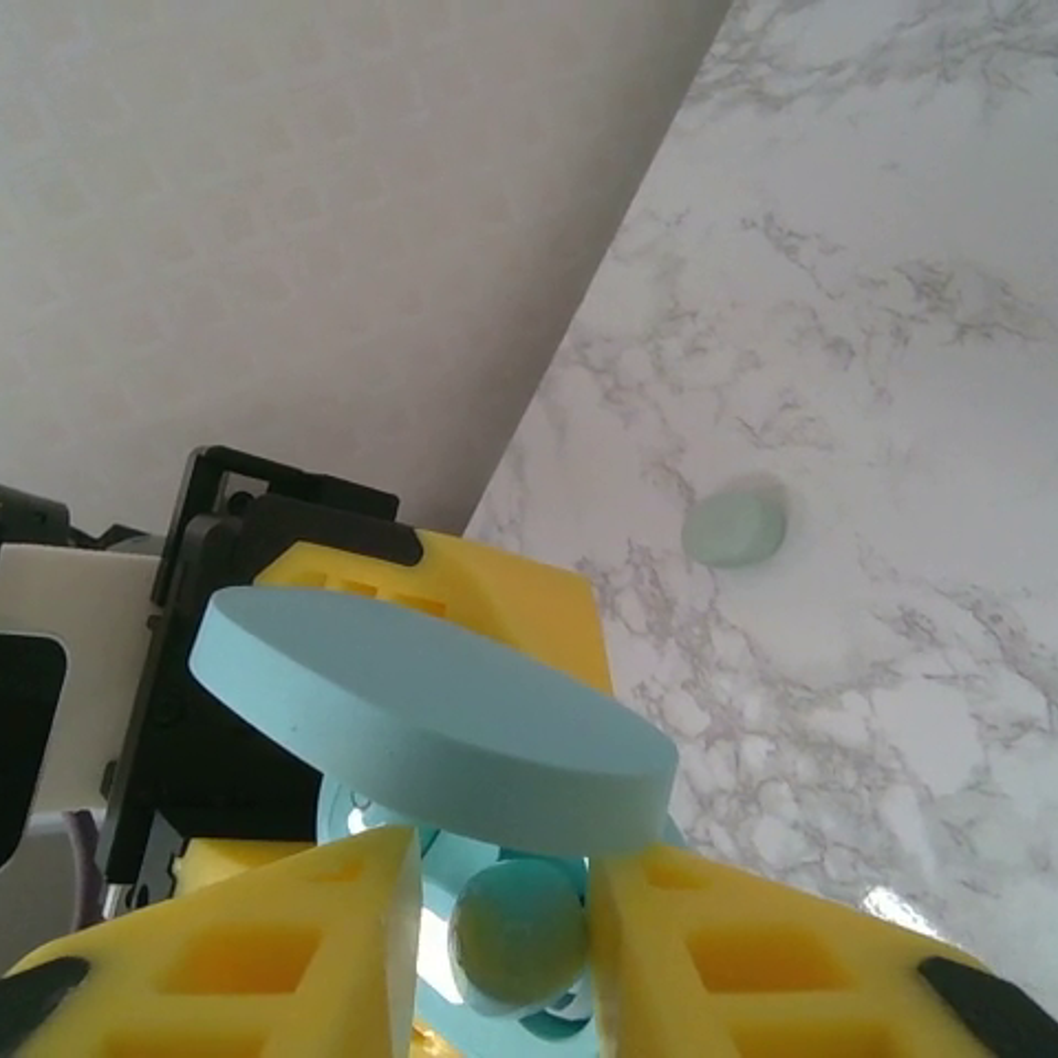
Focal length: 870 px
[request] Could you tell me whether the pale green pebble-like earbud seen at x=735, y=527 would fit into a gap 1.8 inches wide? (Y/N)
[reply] N
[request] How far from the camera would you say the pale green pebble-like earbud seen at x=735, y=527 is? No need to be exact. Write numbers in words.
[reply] twenty inches
